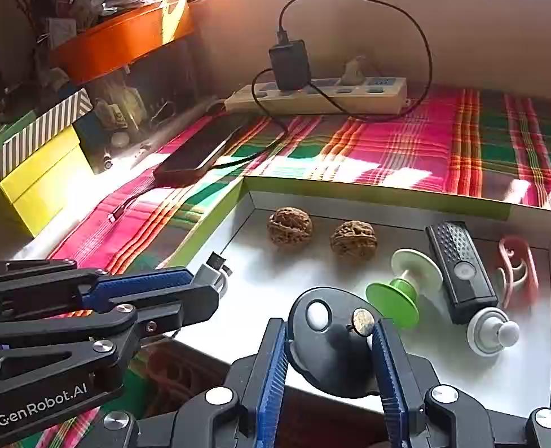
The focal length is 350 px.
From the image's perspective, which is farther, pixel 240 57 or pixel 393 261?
pixel 240 57

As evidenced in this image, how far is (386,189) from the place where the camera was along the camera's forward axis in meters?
0.225

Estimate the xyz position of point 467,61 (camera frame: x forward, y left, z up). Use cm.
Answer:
(39.5, -26.1, 23.6)

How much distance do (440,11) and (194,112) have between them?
0.434m

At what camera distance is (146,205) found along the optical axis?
36.5 cm

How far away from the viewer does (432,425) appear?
0.065 metres

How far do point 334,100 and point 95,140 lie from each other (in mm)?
416

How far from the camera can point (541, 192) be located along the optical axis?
0.746ft

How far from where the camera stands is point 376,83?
41.5cm

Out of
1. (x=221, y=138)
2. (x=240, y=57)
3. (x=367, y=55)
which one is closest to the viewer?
(x=221, y=138)

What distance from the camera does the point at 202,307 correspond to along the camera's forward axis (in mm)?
155

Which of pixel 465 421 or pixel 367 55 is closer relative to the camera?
pixel 465 421

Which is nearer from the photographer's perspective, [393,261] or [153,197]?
[393,261]

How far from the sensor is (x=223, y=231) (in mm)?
266

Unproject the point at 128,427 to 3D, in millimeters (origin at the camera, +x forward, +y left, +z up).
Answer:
(66, 36, -46)

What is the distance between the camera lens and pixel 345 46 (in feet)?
1.561

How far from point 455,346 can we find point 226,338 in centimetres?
13.6

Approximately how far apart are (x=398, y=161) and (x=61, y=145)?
1.486 feet

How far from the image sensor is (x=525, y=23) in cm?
31.2

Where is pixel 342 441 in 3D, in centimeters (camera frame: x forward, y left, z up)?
(14.2, -2.9, -10.6)

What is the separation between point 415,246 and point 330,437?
13.7 centimetres

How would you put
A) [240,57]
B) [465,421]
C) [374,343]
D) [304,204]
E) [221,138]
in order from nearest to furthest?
[465,421] → [374,343] → [304,204] → [221,138] → [240,57]

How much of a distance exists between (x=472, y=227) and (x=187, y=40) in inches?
22.71
